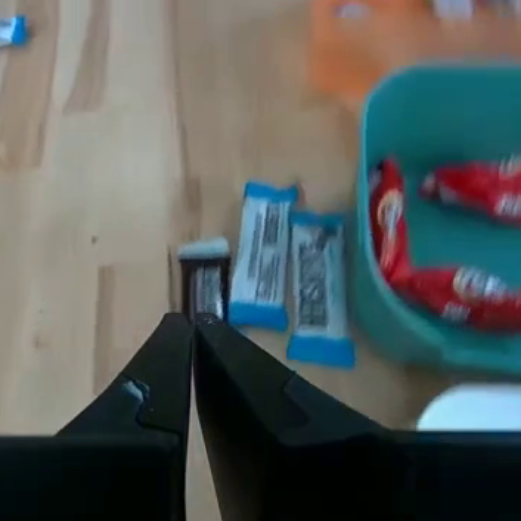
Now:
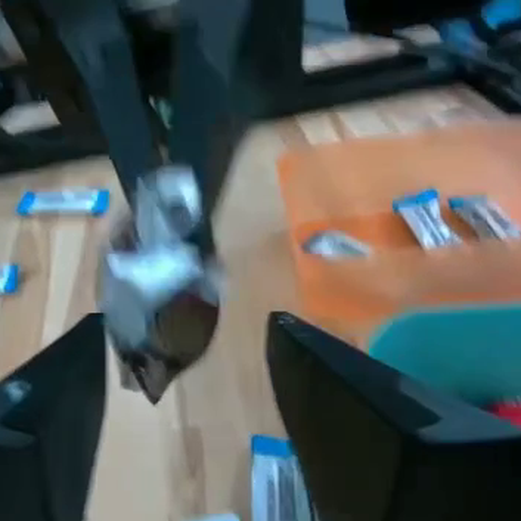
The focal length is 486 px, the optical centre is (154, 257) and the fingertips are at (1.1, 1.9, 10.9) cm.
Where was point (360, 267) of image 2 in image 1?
[373, 28]
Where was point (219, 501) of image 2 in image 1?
[212, 229]
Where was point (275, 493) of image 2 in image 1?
[261, 224]
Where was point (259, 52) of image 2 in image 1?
out of view
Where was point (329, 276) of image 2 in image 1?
[339, 35]
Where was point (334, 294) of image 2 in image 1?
[341, 59]
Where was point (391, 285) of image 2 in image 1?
[397, 50]
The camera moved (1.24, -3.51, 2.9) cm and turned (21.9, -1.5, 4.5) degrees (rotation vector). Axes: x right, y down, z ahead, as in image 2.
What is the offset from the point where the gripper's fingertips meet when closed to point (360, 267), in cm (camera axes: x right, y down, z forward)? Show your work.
Same point in image 1: (373, 28)
Lens distortion: small
Corrected for the turn = (373, 28) rotated by (-21.9, 1.5, -4.5) degrees = (356, 212)
Shift in y = 212 - 267 = -55 px
Pixels from centre = 212 - 257 = -45 px
Depth = (focal length * move down - pixels from centre * move ahead) / shift = (486 * (-3.51) - (-45) * 2.9) / (-55) = (-1705.86 - (-130.5)) / (-55) = -1575.36 / (-55) = 28.6 cm
Right of the camera = (x - centre x) * depth / focal length = (360 - 154) * 28.6 / 486 = 12.1 cm
Down from the camera = (y - centre y) * depth / focal length = (267 - 257) * 28.6 / 486 = 0.6 cm
Offset = (right, down, depth) - fingertips = (12.1, 0.6, 28.6) - (1.1, 1.9, 10.9) = (11.0, -1.3, 17.7) cm
Would the fingertips close on that exact spot? no
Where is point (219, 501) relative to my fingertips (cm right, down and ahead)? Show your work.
Same point in image 1: (212, 229)
Lens distortion: small
Corrected for the turn = (212, 229) rotated by (-21.9, 1.5, -4.5) degrees = (234, 415)
Shift in y = 415 - 501 = -86 px
Pixels from centre = 415 - 257 = 158 px
Depth = (focal length * move down - pixels from centre * move ahead) / shift = (486 * (-3.51) - 158 * 2.9) / (-86) = (-1705.86 - 458.2) / (-86) = -2164.06 / (-86) = 25.2 cm
Right of the camera = (x - centre x) * depth / focal length = (219 - 154) * 25.2 / 486 = 3.4 cm
Down from the camera = (y - centre y) * depth / focal length = (501 - 257) * 25.2 / 486 = 12.7 cm
Offset = (right, down, depth) - fingertips = (3.4, 12.7, 25.2) - (1.1, 1.9, 10.9) = (2.3, 10.8, 14.3) cm
Would the fingertips close on that exact spot? no
